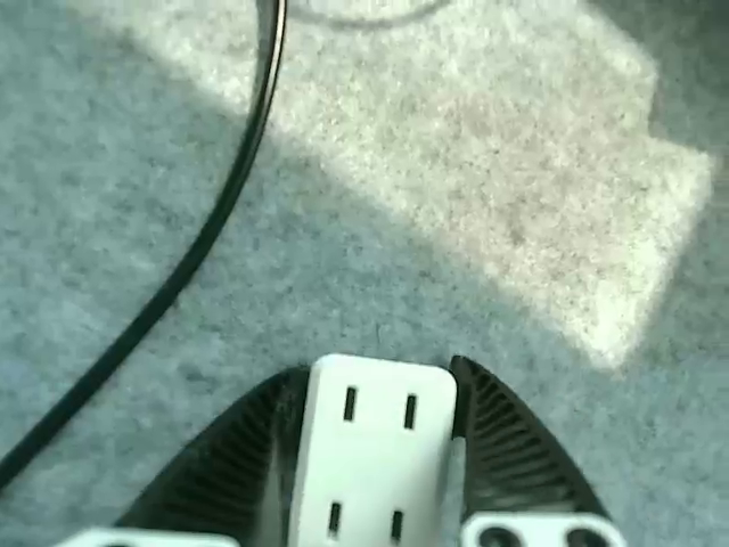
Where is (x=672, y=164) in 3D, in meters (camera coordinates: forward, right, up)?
(0.169, 0.097, 0.036)

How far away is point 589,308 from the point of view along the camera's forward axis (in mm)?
159

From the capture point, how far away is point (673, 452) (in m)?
0.163

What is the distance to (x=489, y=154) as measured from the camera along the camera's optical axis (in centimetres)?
15.5

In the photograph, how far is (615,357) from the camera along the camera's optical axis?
0.525 ft

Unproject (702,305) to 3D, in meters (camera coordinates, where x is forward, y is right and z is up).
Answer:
(0.168, 0.106, -0.010)

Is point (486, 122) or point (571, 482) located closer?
point (571, 482)

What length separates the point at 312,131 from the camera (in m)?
0.144

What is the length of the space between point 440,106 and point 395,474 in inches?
4.05

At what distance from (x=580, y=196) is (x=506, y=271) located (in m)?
0.035

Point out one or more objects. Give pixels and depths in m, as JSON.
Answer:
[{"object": "white outlet block", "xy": [376, 456], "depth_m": 0.112}]

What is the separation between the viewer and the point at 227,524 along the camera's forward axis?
0.264 feet

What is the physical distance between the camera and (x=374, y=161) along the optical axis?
0.148m

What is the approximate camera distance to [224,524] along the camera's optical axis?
0.080 m

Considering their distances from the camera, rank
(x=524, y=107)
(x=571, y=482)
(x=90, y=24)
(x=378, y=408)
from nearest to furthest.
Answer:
(x=571, y=482) < (x=378, y=408) < (x=90, y=24) < (x=524, y=107)

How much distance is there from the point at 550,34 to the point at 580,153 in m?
0.038

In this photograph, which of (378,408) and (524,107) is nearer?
(378,408)

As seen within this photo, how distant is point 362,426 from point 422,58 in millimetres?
106
